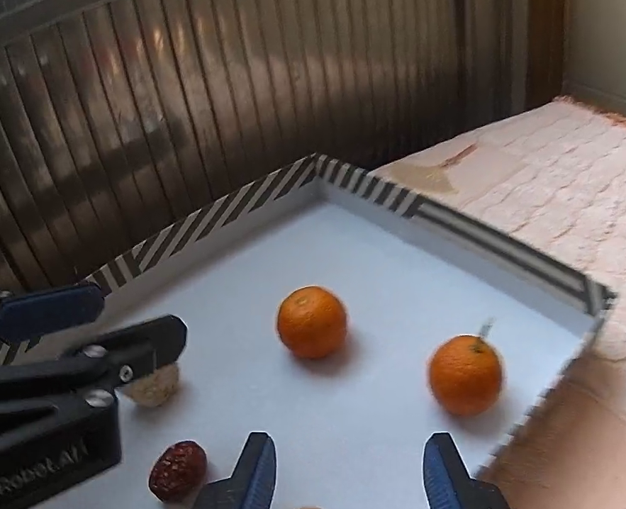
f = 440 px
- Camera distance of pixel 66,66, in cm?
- About 28.4 cm.
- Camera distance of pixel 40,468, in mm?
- About 70 mm.
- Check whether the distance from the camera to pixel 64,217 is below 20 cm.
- No.
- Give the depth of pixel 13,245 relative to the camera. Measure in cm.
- About 30.5 cm.
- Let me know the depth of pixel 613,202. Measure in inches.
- About 11.5 in.
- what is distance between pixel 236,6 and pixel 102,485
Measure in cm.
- About 38.1 cm.
